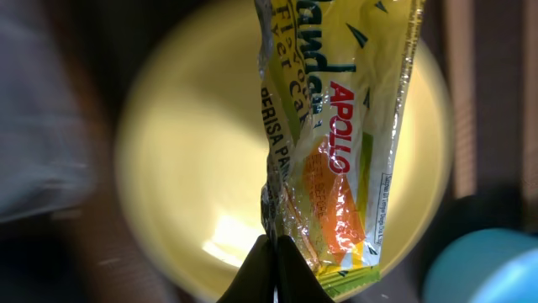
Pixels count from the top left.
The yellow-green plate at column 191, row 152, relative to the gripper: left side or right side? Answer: left
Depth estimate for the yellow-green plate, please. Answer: approximately 17.1 centimetres
